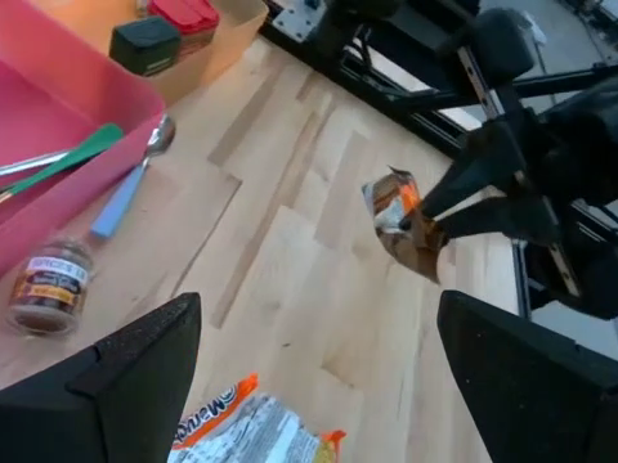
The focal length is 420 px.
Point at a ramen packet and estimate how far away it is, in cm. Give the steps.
Position in the image: (413, 239)
Opposite edges: (381, 243), (426, 218)
Span in the image = sqrt((426 - 381)**2 + (243 - 218)**2) = 51 px
True span ~ 3.1 cm
Distance from the camera = focal length * true span / span in the image = 420 * 3.1 / 51 = 25.5 cm
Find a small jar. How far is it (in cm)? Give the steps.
Position in the image: (53, 281)
Opposite edges: (38, 334), (64, 238)
Span in the image = sqrt((64 - 38)**2 + (334 - 238)**2) = 99 px
True span ~ 6.2 cm
Distance from the camera = focal length * true span / span in the image = 420 * 6.2 / 99 = 26.3 cm
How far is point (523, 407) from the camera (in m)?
0.075
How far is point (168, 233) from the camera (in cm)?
34.9
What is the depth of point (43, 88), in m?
0.374
